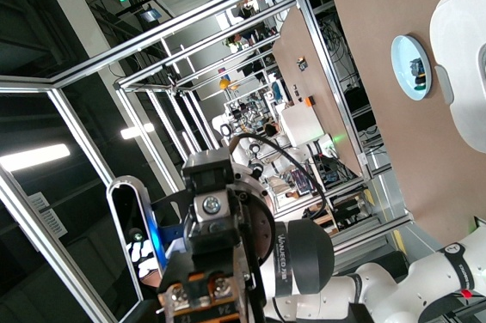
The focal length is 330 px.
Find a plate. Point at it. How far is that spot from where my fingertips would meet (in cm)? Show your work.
Where the fingertips would meet: at (255, 311), depth ≈ 16.4 cm
Plate: at (409, 59), depth ≈ 89.5 cm
Ahead = object depth - fingertip depth = 89.5 - 16.4 = 73.1 cm
Right of the fingertips ≈ 36.9 cm
Down from the fingertips ≈ -41.4 cm
Straight-line distance = √(ahead² + right² + down²) = √(73.1² + 36.9² + (-41.4)²) = 91.8 cm
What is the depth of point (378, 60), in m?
1.158
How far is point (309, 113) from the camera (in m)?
3.022
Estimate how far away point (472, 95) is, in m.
0.474
